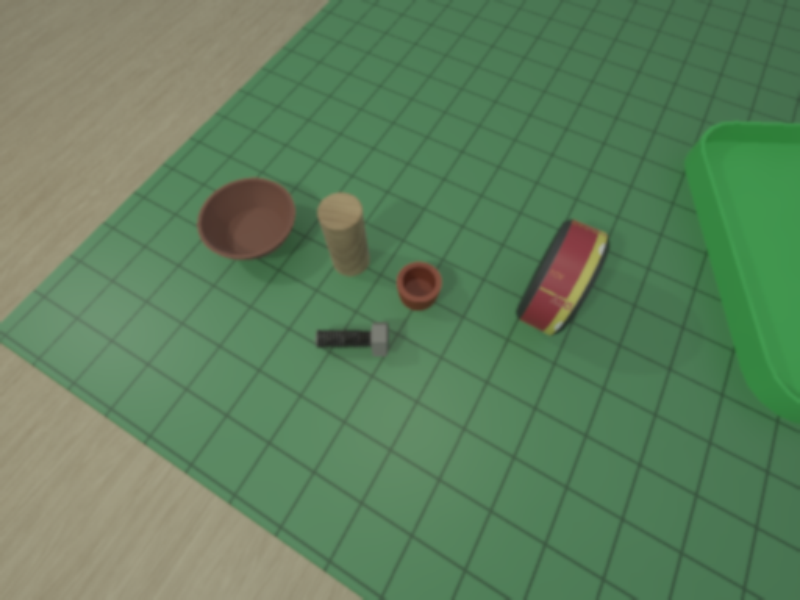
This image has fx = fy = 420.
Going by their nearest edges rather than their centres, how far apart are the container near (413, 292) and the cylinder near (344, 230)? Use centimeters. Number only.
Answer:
3.3
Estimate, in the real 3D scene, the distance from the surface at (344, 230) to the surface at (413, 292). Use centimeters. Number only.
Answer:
8.7
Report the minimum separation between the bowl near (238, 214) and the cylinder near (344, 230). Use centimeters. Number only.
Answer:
3.4
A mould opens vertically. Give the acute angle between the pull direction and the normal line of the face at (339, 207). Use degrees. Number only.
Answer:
0
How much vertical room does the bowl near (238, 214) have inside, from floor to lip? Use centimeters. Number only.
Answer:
2.3
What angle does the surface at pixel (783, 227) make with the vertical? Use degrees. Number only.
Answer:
90
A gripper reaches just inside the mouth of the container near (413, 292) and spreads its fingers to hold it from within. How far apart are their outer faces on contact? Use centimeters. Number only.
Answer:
2.8
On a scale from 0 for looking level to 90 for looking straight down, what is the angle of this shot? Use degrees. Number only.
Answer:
66
